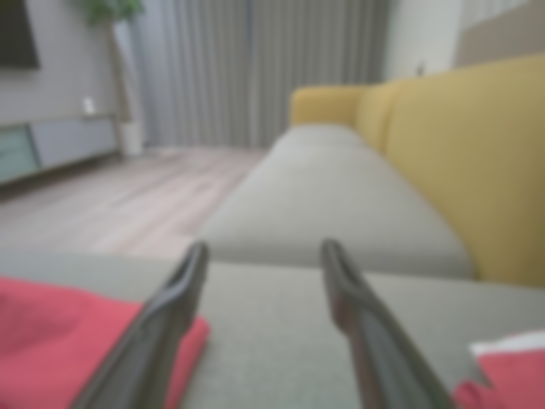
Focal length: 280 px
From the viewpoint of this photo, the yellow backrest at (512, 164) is 0.490 m away.
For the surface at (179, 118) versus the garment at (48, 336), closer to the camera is the garment at (48, 336).
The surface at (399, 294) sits 0.337 m from the camera.
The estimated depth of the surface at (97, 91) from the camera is 2.900 m.
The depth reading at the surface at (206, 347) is 0.244 m.
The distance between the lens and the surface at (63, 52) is 2.522 m.
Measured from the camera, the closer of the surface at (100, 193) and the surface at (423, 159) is the surface at (423, 159).
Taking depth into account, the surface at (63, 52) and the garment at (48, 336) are 3.233 m apart.
